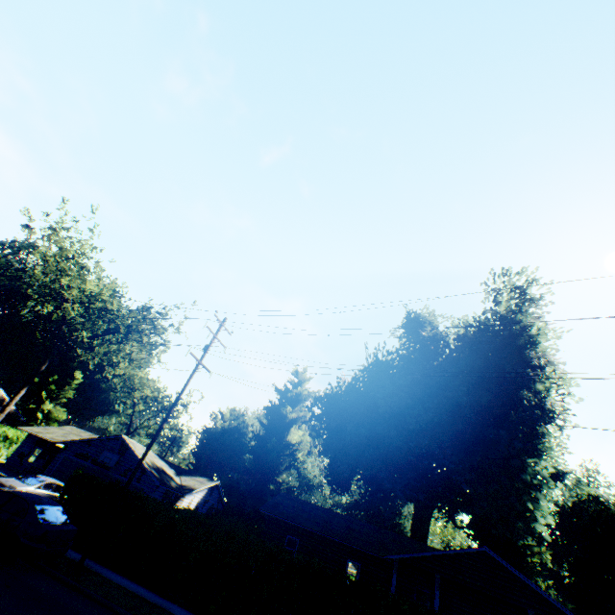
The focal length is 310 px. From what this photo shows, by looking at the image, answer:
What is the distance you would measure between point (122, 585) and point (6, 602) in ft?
16.6

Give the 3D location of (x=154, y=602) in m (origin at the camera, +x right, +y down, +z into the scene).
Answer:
(-5.65, 10.86, 11.34)

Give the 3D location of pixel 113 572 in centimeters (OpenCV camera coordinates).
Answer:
(-805, 1100, 1278)

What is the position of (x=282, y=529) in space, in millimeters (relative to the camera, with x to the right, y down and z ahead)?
(-2103, 18369, 25391)

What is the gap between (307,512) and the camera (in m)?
27.5

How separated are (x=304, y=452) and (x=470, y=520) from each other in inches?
1756

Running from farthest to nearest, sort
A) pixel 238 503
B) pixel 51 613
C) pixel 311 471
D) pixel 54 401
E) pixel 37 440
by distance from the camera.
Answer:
pixel 311 471 → pixel 54 401 → pixel 238 503 → pixel 37 440 → pixel 51 613

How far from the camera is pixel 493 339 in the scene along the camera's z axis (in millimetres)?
24297

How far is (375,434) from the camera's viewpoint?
3100 cm

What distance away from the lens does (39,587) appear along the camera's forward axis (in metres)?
9.22

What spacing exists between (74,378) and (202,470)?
31.4 meters

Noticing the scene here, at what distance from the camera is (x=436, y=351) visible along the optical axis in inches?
1391

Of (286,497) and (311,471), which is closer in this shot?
(286,497)

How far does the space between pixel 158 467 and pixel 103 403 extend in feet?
171

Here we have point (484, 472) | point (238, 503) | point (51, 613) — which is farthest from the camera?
point (238, 503)

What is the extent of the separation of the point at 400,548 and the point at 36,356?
66.8m

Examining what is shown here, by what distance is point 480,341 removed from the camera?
97.0ft

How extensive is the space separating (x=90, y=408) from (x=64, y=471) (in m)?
54.4

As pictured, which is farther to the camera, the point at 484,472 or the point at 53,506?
the point at 484,472

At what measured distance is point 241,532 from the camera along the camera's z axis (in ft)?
44.4

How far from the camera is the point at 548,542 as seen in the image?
4172 centimetres

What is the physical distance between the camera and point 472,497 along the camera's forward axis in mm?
26141

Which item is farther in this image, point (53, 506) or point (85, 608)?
point (53, 506)
